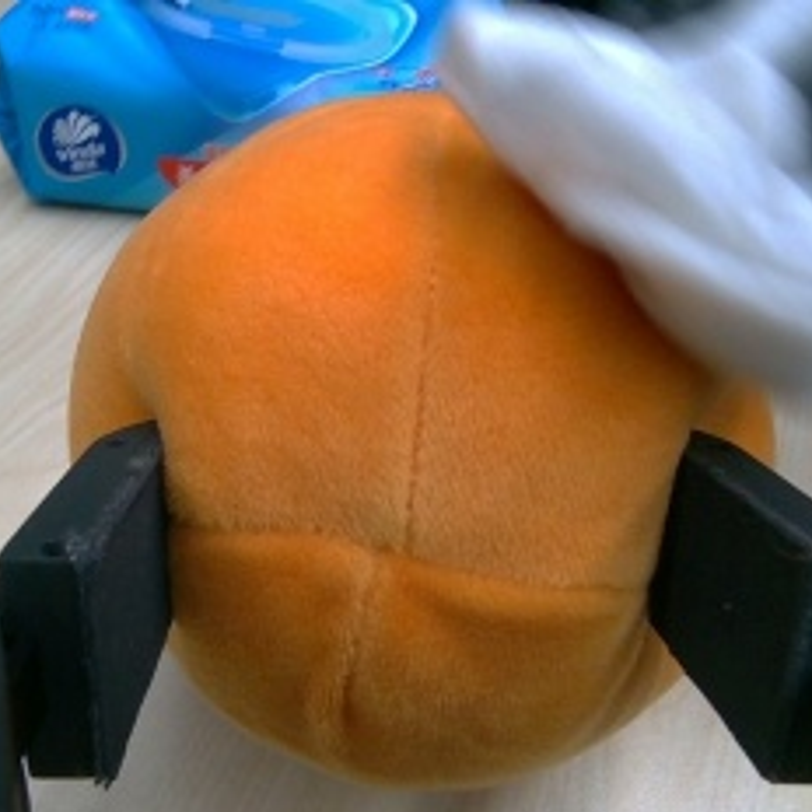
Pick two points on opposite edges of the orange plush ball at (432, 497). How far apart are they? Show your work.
True size ≈ 8.7 cm
Edges: (145, 226), (649, 702)
Apparent size = √((649 - 145)² + (702 - 226)²) = 693 px
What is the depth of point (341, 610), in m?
0.081
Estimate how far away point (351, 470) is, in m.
0.079
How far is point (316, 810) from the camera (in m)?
0.158
